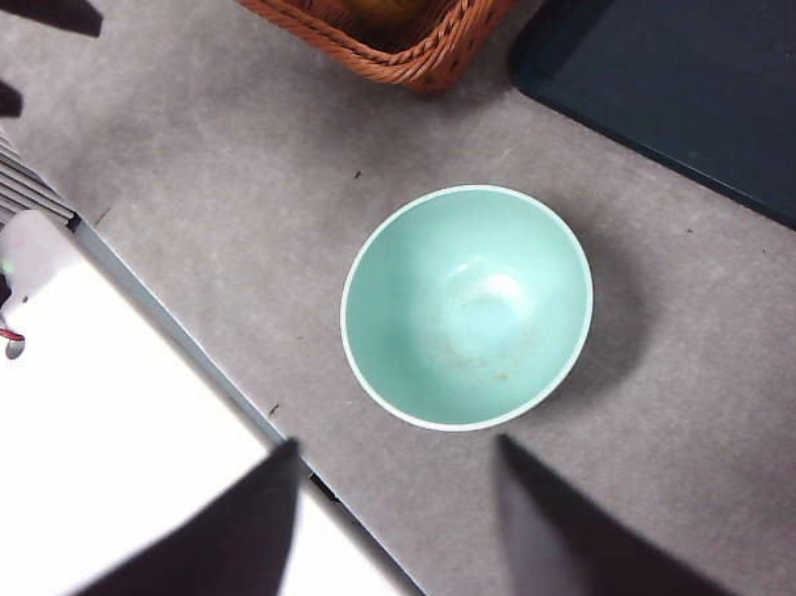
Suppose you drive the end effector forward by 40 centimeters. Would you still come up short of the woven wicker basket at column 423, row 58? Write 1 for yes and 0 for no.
0
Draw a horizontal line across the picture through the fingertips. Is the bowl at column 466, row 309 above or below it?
above
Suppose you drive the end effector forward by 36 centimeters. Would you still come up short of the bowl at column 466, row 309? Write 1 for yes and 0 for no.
0
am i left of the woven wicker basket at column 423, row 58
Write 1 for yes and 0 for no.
1
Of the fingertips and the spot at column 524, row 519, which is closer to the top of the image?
the fingertips
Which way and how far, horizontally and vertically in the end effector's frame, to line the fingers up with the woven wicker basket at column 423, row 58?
1.5 centimeters to the right, 8.4 centimeters up
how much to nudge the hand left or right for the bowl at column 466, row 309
4.0 centimeters to the right
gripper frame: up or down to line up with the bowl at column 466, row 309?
down
